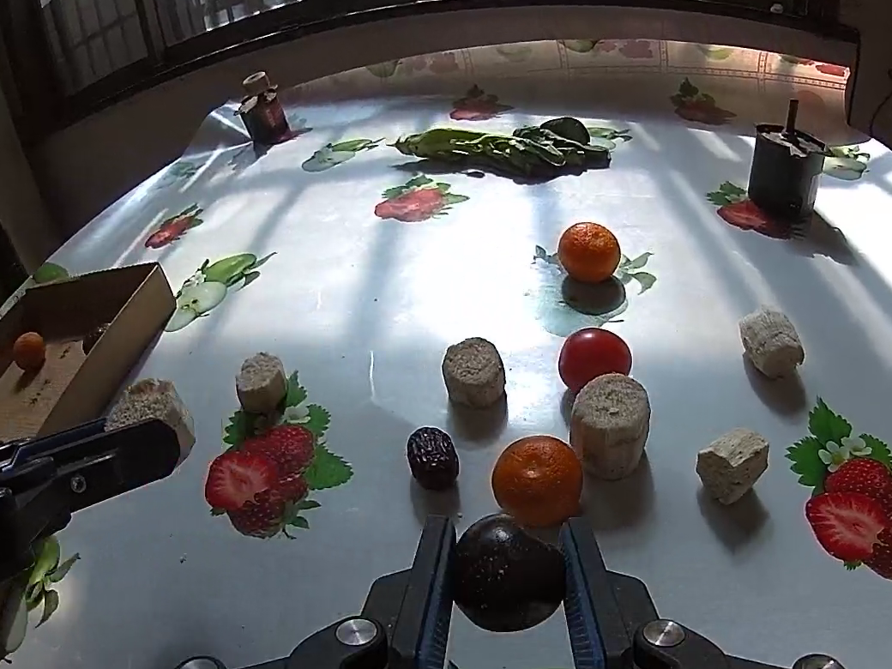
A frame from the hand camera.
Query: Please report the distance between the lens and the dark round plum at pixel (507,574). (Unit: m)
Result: 0.101m.
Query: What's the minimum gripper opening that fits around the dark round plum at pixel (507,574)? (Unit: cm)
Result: 2.5cm.
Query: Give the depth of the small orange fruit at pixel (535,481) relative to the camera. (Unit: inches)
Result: 7.0in.
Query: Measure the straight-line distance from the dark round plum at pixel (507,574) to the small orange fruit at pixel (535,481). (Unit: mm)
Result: 78mm.
